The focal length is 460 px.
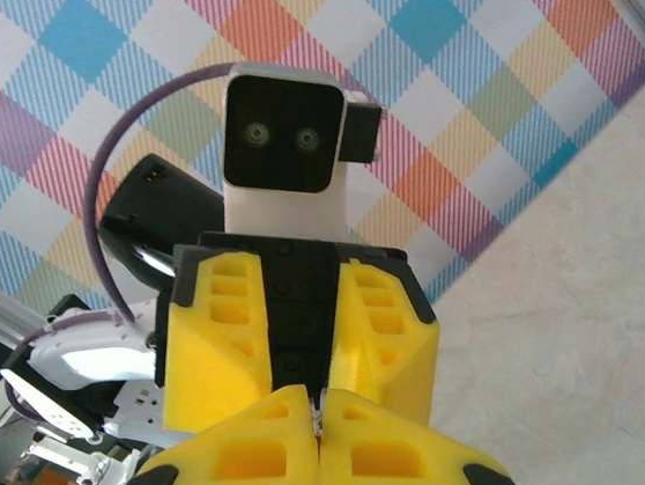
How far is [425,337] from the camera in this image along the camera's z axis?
12.4 cm

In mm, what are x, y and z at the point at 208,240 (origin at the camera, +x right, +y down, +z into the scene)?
(-42, -1, 167)

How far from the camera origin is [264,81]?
155 millimetres

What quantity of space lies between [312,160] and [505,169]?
67.0cm

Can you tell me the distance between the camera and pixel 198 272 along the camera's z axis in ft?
0.447

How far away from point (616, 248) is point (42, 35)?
78.0cm

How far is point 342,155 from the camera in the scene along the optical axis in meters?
0.172

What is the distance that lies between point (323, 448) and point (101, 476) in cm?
141.6

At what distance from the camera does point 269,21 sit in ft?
2.105

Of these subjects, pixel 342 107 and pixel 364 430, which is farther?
pixel 342 107

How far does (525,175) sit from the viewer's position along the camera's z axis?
2.516ft

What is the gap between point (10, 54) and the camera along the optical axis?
607 mm

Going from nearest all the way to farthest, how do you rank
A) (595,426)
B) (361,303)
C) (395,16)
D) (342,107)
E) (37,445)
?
(361,303)
(342,107)
(595,426)
(395,16)
(37,445)

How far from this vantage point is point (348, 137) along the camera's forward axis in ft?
0.554

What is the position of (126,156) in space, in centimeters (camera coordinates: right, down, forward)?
(-29.1, -12.7, 66.6)

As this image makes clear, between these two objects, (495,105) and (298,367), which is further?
(495,105)

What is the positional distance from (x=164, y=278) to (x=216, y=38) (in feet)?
1.607

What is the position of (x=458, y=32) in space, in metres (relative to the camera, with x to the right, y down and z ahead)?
(0.204, -0.314, 0.683)

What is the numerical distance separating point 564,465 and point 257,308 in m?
0.417

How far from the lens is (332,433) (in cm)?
7.3

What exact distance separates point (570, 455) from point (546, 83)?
1.835 ft

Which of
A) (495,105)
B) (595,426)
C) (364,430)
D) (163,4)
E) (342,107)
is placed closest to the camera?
(364,430)

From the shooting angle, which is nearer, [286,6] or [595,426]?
[595,426]
